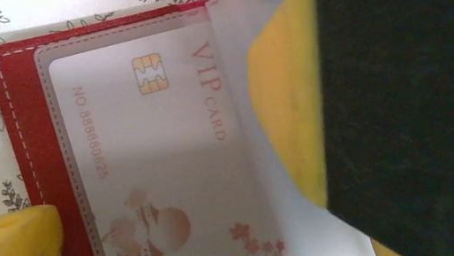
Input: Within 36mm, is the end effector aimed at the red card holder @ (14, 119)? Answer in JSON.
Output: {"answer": false}
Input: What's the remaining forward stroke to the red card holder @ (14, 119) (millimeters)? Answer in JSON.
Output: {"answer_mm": 14}
